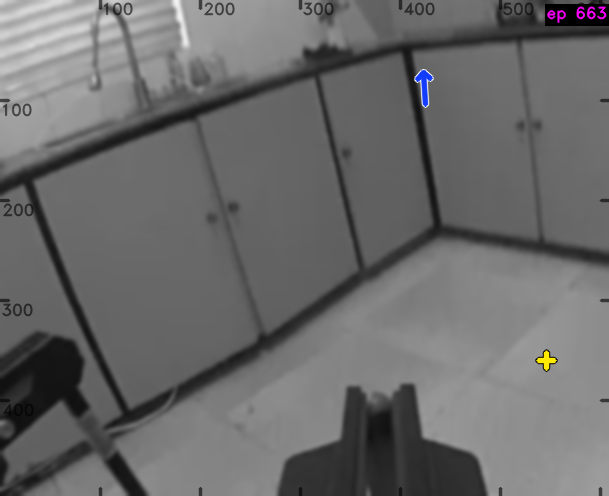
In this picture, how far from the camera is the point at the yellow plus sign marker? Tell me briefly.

The camera is 1.35 meters from the point at the yellow plus sign marker.

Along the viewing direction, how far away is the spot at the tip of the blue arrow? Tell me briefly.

Looks like 1.95 meters.

